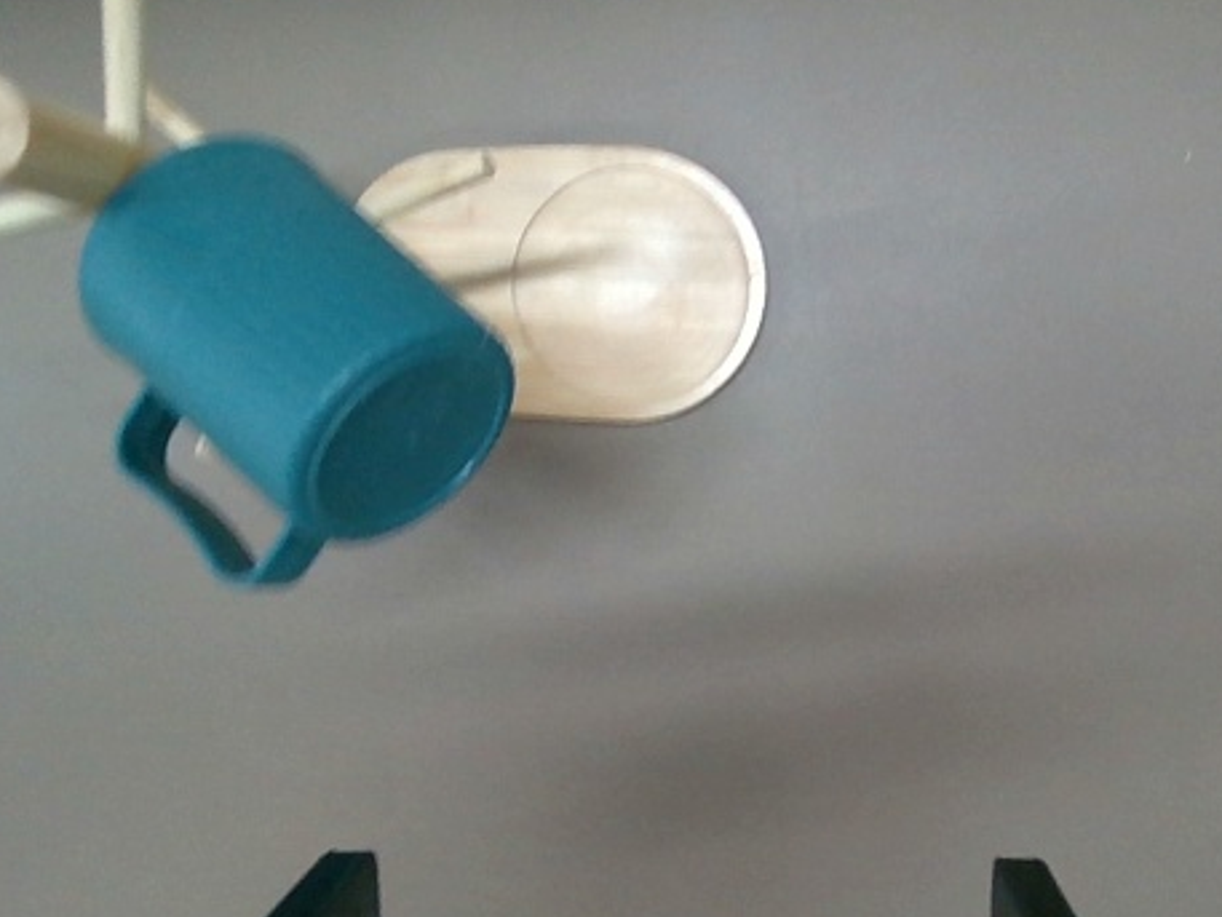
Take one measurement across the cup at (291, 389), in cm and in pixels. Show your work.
True size ~ 11.8 cm
Edge pixels: (104, 202), (418, 516)
Size in pixels = sqrt((418 - 104)**2 + (516 - 202)**2) = 444 px
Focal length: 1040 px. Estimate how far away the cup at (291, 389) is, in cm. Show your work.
Distance from the camera = focal length * true size / size in pixels = 1040 * 11.8 / 444 = 27.6 cm
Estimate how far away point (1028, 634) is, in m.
0.542
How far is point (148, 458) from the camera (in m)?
0.308
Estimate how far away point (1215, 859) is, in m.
0.551
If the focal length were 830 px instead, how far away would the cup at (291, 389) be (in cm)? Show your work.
Distance from the camera = focal length * true size / size in pixels = 830 * 11.8 / 444 = 22.1 cm
